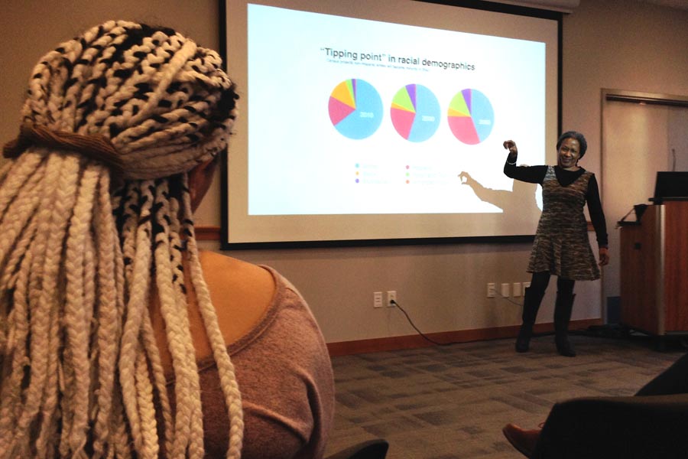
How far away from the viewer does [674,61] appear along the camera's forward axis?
5.45 meters

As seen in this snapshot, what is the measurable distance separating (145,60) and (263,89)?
3301 millimetres

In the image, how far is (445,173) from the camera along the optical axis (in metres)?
4.43

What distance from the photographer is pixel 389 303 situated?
4352 mm

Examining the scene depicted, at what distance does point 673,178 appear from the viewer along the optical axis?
4.34 metres

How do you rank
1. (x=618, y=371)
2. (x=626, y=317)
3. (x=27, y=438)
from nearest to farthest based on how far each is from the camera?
1. (x=27, y=438)
2. (x=618, y=371)
3. (x=626, y=317)

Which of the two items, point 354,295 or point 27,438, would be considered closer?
point 27,438

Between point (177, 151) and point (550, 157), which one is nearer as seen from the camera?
point (177, 151)

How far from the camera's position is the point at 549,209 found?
411cm

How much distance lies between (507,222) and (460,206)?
0.47 metres

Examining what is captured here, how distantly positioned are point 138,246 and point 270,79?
3.38 meters

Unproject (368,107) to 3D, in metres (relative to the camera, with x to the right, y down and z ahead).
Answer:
(0.17, -0.85, 4.18)

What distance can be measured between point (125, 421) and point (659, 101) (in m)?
5.87

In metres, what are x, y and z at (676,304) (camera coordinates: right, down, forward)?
(2.32, 0.52, 4.17)

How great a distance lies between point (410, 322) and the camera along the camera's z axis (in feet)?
14.5

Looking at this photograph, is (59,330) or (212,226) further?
(212,226)

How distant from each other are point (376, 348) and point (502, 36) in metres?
2.58

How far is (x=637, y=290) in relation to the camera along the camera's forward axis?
4.44 metres

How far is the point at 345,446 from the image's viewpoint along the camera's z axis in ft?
8.08

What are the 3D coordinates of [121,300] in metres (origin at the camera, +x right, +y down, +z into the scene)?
(-0.24, 0.08, 0.65)

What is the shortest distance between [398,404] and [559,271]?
5.48ft

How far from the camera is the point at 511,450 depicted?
2408mm

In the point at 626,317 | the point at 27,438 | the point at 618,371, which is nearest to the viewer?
the point at 27,438
